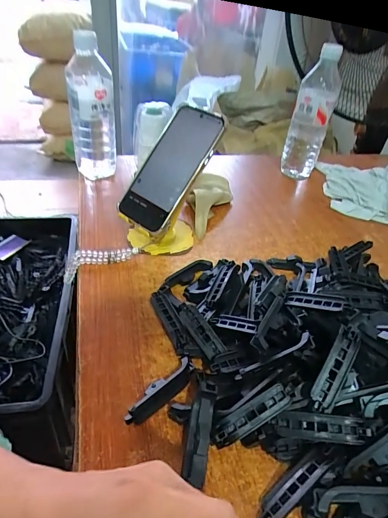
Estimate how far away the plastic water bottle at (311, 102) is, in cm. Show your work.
Endpoints: (333, 43), (295, 179)
Real span ≈ 26.6 cm
Span in the image = √((333 − 295)² + (179 − 43)²) = 141 px
Focal length ≈ 340 px
Depth = focal length × real span ÷ span in the image = 340 × 26.6 ÷ 141 = 64.1 cm
